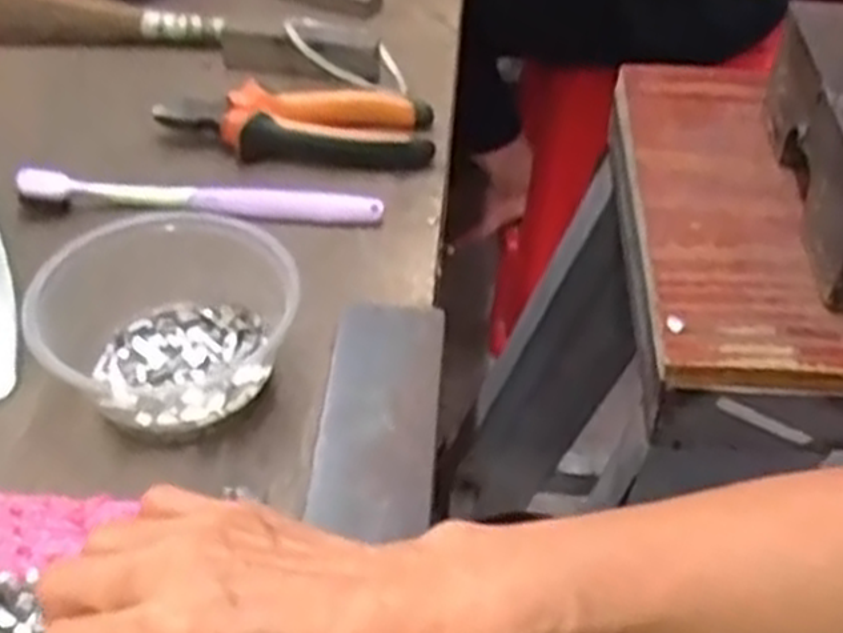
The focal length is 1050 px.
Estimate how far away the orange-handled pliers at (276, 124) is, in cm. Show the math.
Edges: (152, 112), (430, 128)
Real size across the view ≈ 15.8 cm
Size in pixels = √((430 − 152)² + (128 − 112)²) = 278 px
Distance from the camera = focal length × real size / size in pixels = 1050 × 15.8 / 278 = 59.7 cm
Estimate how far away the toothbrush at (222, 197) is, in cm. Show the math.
Edges: (17, 183), (382, 213)
Real size across the view ≈ 18.9 cm
Size in pixels = √((382 − 17)² + (213 − 183)²) = 366 px
Distance from the camera = focal length × real size / size in pixels = 1050 × 18.9 / 366 = 54.2 cm
